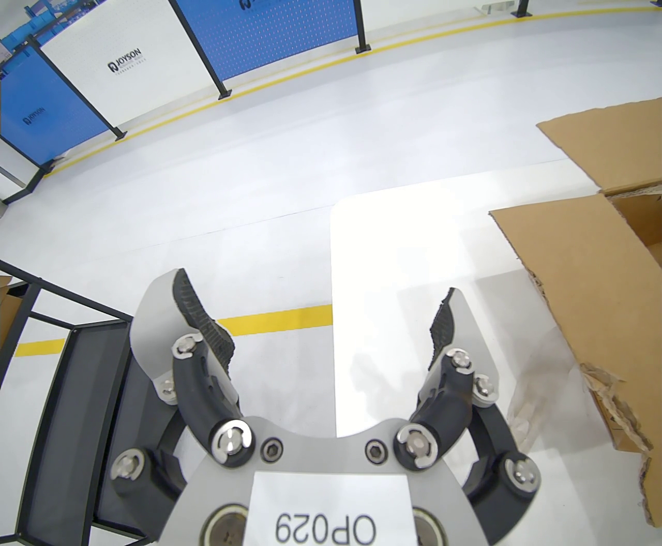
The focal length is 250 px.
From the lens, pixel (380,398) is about 0.321m away.
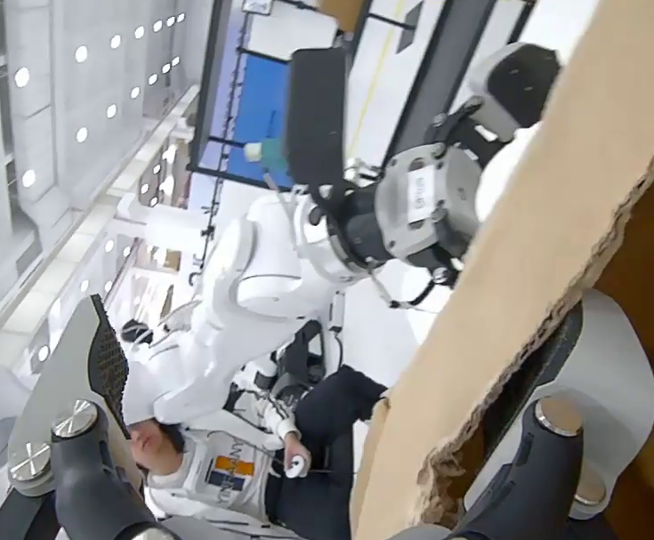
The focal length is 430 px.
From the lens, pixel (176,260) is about 5.818m away.
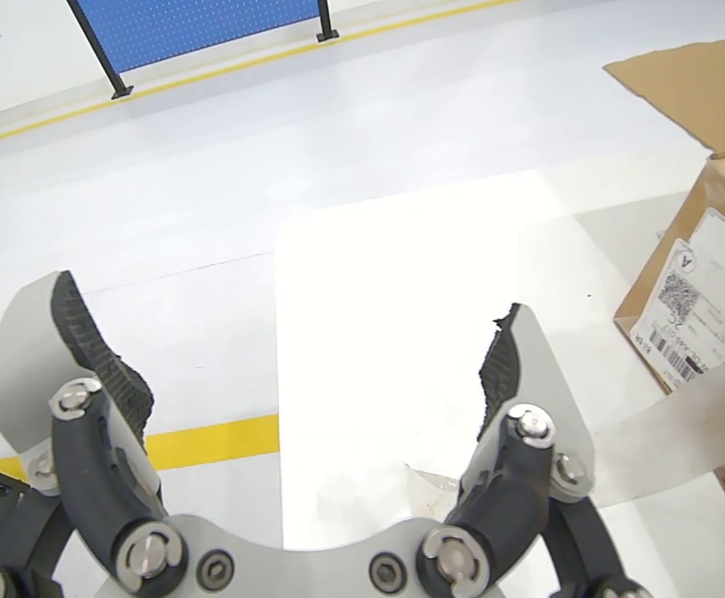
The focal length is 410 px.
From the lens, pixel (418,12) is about 2.582m away.
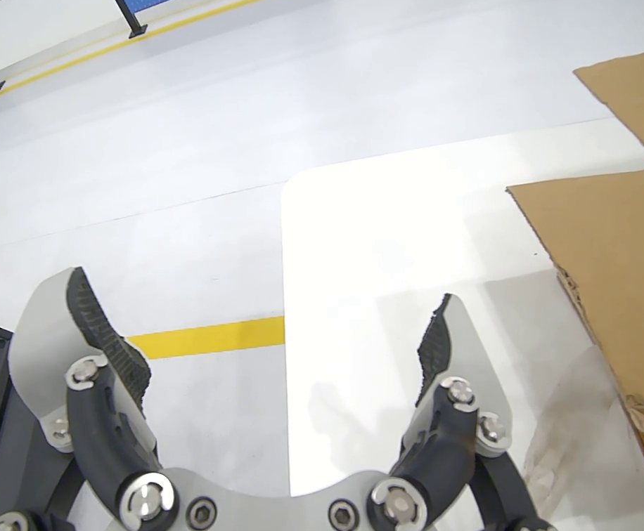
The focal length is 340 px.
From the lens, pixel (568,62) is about 1.530m away.
